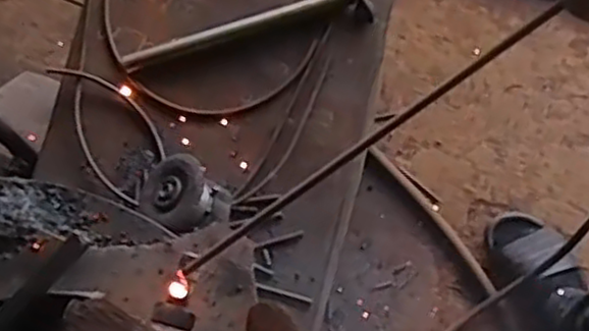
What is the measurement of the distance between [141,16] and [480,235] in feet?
2.290

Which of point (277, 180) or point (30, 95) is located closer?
point (277, 180)

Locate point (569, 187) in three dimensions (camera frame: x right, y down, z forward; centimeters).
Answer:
(46.1, 3.8, 121.7)

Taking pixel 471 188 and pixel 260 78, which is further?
pixel 471 188

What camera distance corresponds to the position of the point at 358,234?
123.6 cm

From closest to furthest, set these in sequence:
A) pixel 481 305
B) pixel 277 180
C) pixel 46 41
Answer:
pixel 277 180 → pixel 481 305 → pixel 46 41

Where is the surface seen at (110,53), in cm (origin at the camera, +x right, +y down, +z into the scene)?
(-19.4, -11.9, 77.8)

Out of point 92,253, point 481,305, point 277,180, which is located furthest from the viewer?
point 481,305

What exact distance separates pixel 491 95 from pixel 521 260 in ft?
0.966

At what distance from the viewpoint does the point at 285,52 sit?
2.498 ft

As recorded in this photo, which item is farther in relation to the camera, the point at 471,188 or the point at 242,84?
the point at 471,188

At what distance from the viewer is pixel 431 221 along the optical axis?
48.73 inches

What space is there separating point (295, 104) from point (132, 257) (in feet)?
1.225

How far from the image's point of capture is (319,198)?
2.442 ft

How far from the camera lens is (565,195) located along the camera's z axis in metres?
1.217

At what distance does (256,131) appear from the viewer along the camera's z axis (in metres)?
0.762

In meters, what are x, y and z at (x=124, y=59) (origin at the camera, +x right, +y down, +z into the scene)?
(-0.179, -0.112, 0.775)

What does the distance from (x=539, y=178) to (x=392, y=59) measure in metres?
0.328

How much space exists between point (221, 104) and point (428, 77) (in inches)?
24.28

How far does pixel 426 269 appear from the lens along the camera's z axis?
48.19 inches

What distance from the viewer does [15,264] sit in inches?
16.72

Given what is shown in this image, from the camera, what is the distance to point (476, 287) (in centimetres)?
120.1

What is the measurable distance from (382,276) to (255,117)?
0.551 metres
